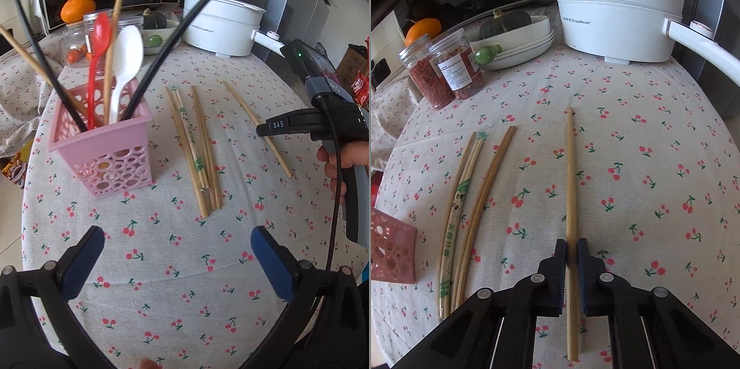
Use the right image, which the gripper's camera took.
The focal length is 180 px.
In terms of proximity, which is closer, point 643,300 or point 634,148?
point 643,300

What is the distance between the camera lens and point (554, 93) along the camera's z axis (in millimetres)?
204

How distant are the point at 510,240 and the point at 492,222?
2.4 centimetres

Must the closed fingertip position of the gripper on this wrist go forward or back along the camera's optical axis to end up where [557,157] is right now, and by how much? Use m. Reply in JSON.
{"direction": "forward", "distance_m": 0.035}

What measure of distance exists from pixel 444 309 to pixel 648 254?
0.184 m

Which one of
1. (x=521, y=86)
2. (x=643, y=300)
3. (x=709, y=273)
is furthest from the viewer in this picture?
(x=521, y=86)

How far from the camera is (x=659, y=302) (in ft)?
0.173

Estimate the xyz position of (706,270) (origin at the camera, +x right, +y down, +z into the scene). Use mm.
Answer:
(126, 70, 91)

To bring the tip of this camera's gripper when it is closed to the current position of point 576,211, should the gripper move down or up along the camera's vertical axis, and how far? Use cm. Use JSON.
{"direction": "up", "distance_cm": 2.7}

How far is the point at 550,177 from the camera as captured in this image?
5.98 inches

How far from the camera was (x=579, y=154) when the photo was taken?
0.158 metres

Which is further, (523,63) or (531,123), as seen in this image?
(523,63)

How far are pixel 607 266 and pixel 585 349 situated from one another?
7.1 cm

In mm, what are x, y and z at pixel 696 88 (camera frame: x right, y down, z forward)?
(227, -170, 189)

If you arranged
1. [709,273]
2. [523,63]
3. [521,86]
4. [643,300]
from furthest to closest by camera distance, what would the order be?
1. [523,63]
2. [521,86]
3. [709,273]
4. [643,300]

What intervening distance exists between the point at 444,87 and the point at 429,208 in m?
0.202

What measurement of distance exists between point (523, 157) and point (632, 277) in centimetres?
14.0

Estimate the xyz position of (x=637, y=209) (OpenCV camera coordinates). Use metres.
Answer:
(0.065, 0.019, 0.128)

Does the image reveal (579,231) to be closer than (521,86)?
Yes

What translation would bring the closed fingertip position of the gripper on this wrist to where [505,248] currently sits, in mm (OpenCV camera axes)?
(-54, 3, 5)

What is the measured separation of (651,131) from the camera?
0.525ft

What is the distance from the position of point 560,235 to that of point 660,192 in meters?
0.091

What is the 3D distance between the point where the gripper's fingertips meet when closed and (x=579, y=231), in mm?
13

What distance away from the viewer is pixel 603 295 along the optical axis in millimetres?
66

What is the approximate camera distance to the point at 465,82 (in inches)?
8.22

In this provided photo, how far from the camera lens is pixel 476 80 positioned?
22.5 cm

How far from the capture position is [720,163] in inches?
5.16
